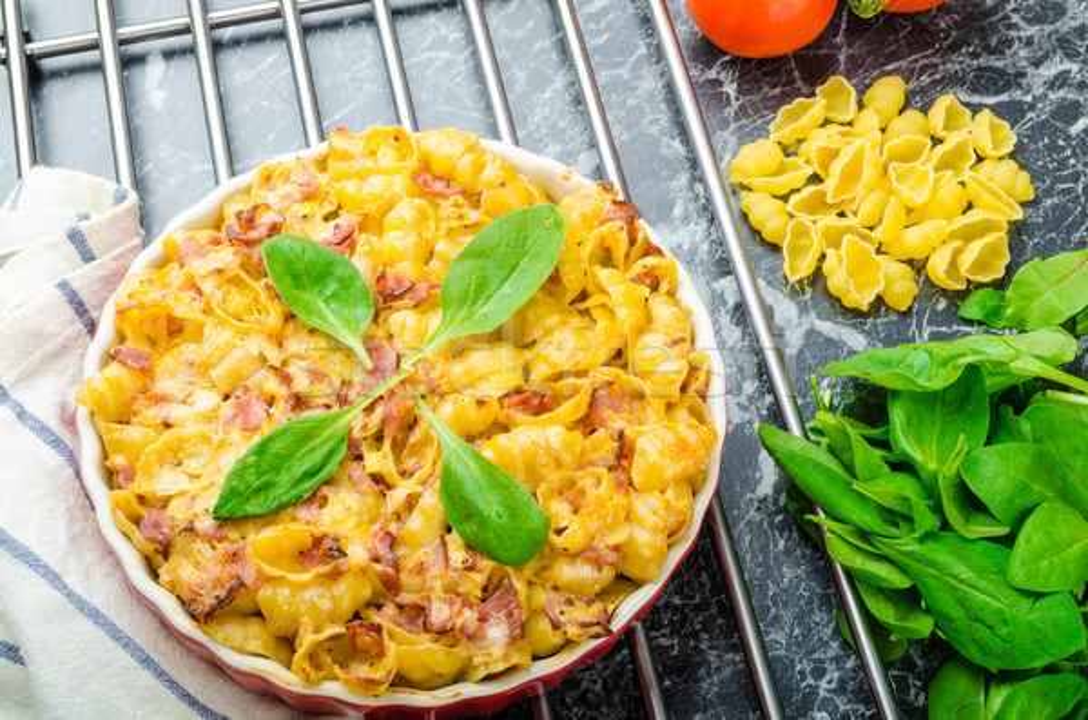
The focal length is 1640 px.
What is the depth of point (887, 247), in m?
0.710
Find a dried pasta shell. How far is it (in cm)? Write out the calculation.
Position in the image: (854, 274)
Endpoints: (847, 236), (860, 309)
Size in pixels = √((860 − 847)² + (309 − 236)²) = 74 px
True size ≈ 3.1 cm
Distance = focal length × true size ÷ size in pixels = 1640 × 3.1 ÷ 74 = 68.7 cm
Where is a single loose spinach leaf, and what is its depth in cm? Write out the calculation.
Position in the image: (958, 358)
Endpoints: (824, 372), (1076, 349)
Size in pixels = √((1076 − 824)² + (372 − 349)²) = 253 px
True size ≈ 9.5 cm
Distance = focal length × true size ÷ size in pixels = 1640 × 9.5 ÷ 253 = 61.6 cm
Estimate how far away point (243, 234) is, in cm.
57.6
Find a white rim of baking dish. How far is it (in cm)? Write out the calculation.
Position in the image: (398, 695)
Endpoints: (98, 510), (718, 472)
Size in pixels = √((718 − 98)² + (510 − 472)²) = 621 px
True size ≈ 20.7 cm
Distance = focal length × true size ÷ size in pixels = 1640 × 20.7 ÷ 621 = 54.7 cm
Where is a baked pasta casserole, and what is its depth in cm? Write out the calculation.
Position in the image: (381, 497)
Endpoints: (98, 427), (708, 416)
Size in pixels = √((708 − 98)² + (427 − 416)²) = 610 px
True size ≈ 20.6 cm
Distance = focal length × true size ÷ size in pixels = 1640 × 20.6 ÷ 610 = 55.4 cm
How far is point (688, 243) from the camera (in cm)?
70.9
